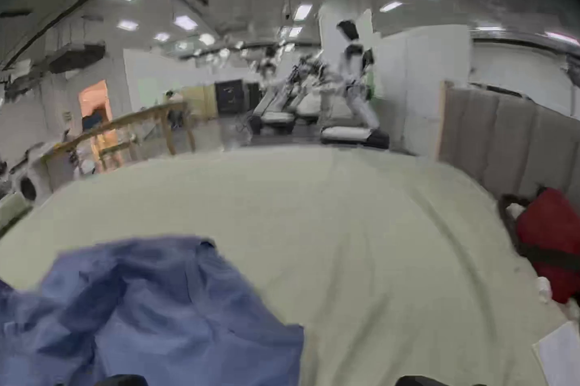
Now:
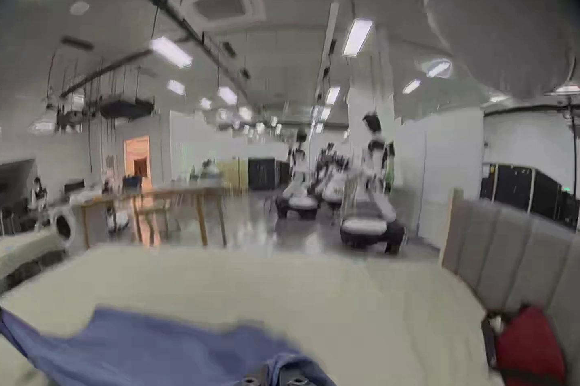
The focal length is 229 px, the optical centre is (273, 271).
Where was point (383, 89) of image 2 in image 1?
[359, 3]
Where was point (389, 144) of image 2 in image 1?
[368, 51]
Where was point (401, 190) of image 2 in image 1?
[383, 101]
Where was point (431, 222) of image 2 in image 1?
[416, 133]
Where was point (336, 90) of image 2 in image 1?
[306, 8]
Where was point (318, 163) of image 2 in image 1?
[291, 77]
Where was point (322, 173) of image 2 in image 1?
[295, 89]
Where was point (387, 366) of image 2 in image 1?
[410, 234]
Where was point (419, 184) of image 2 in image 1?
[401, 97]
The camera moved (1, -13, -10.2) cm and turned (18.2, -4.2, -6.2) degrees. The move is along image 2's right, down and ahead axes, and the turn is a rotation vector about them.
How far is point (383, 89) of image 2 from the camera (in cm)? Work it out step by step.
In image 1: (359, 3)
Lens distortion: too large to triangulate
Depth ≈ 396.1 cm
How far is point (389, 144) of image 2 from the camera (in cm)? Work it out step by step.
In image 1: (368, 51)
Lens distortion: too large to triangulate
Depth ≈ 185.2 cm
